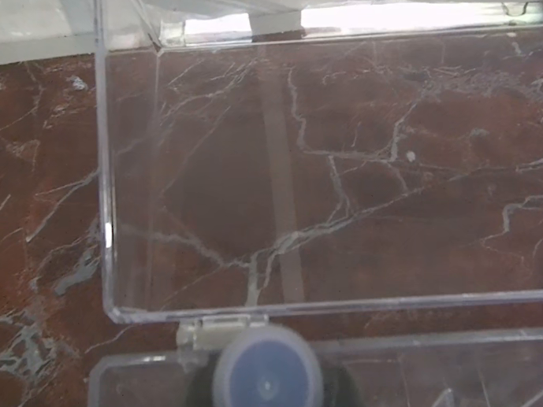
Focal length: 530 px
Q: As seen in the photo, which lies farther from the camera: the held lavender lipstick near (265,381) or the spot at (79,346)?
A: The spot at (79,346) is further away.
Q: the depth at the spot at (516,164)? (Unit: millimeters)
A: Estimated at 269 mm.
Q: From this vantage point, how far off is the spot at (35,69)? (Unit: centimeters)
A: It's 30.8 cm away.
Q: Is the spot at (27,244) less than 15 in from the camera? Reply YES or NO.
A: YES.
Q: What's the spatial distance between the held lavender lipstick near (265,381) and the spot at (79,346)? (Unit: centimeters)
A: Close to 17.8 cm.
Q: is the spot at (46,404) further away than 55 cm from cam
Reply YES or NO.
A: NO.
